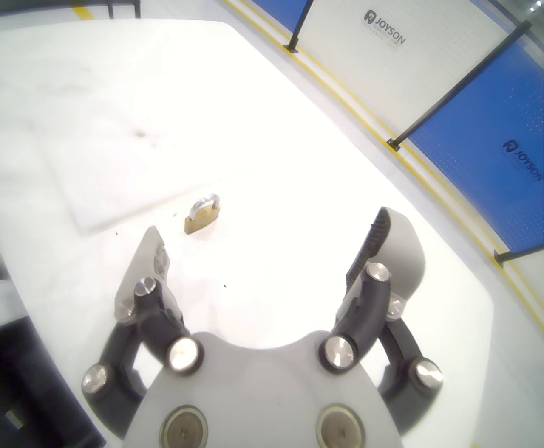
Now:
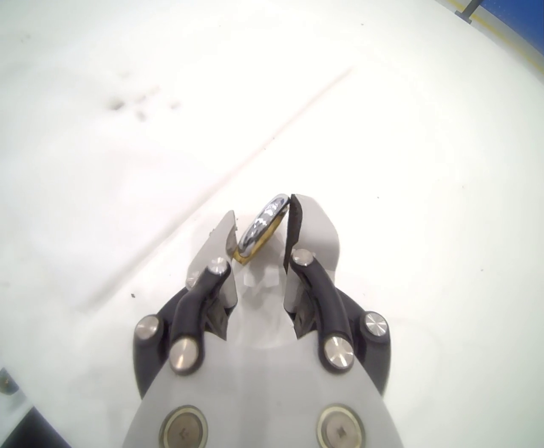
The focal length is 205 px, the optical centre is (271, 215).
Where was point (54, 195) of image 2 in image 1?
[84, 168]
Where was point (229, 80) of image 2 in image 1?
[208, 142]
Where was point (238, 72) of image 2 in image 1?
[214, 140]
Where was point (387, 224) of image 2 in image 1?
[272, 235]
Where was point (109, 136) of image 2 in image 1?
[130, 148]
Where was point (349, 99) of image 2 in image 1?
[270, 170]
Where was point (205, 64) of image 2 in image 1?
[197, 130]
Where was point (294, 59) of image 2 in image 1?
[246, 142]
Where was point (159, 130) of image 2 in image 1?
[161, 154]
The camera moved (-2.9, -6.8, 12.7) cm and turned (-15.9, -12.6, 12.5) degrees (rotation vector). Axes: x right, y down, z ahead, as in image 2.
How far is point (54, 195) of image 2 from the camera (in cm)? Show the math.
Match in image 1: (84, 168)
Lens distortion: too large to triangulate
Depth ≈ 14.2 cm
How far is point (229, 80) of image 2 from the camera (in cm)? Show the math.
Match in image 1: (208, 142)
Lens distortion: small
Corrected for the turn = (208, 142) rotated by (15.9, 12.6, -12.5) degrees = (228, 88)
Shift in y = 88 - 80 = 8 px, too small to triangulate
Depth ≈ 18.2 cm
